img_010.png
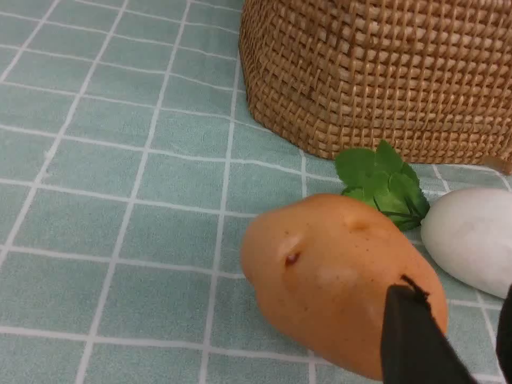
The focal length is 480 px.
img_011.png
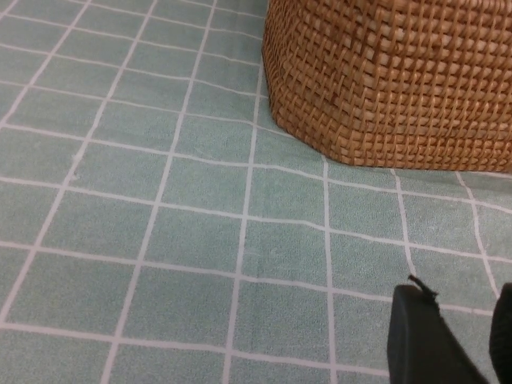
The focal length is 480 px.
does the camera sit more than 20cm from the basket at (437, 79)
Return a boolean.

true

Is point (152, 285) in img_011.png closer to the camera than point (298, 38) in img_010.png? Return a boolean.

true

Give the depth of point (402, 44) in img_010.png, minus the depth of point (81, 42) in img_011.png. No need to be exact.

-10cm

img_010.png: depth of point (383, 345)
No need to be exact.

about 11cm

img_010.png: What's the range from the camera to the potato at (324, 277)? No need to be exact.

about 18cm

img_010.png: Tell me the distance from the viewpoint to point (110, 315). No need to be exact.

about 21cm

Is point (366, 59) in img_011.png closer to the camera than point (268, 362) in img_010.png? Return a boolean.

false

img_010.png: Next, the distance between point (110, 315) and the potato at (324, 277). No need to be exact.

about 10cm

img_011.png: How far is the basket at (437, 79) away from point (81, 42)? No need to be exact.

about 25cm

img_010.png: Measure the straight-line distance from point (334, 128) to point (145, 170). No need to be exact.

about 12cm

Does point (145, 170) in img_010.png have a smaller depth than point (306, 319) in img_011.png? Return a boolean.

false

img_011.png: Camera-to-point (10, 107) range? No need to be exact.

about 30cm

